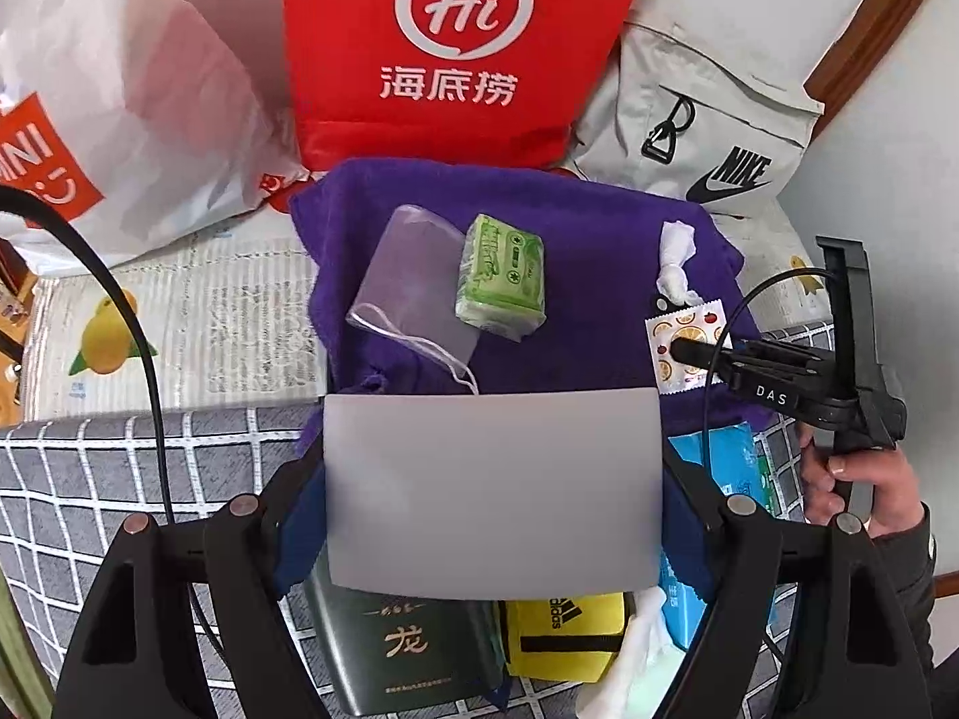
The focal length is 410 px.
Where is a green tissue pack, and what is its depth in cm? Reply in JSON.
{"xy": [500, 275], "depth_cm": 25.7}
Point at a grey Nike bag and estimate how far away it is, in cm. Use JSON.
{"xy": [708, 134], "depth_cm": 31.5}
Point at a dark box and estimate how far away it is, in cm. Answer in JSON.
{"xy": [405, 644], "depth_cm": 13.4}
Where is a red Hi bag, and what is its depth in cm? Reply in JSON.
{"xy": [457, 6], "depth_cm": 20.3}
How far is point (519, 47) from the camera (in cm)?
23.8
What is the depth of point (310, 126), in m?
0.269
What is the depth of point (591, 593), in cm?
8.2
